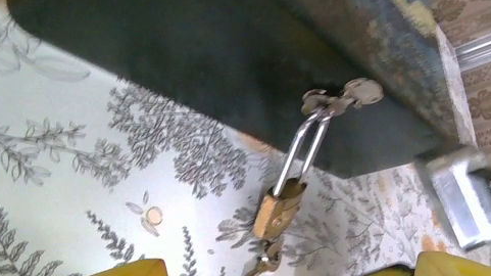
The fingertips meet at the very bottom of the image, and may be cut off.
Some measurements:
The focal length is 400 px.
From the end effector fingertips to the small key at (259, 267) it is 11.5 cm.
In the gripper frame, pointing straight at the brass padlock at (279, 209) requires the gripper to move down.
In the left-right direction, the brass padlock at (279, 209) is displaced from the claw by 0.5 cm left.
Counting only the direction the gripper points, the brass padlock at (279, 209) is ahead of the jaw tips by 8.9 cm.
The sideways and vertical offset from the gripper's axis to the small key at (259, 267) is 1.5 cm left and 7.9 cm down.
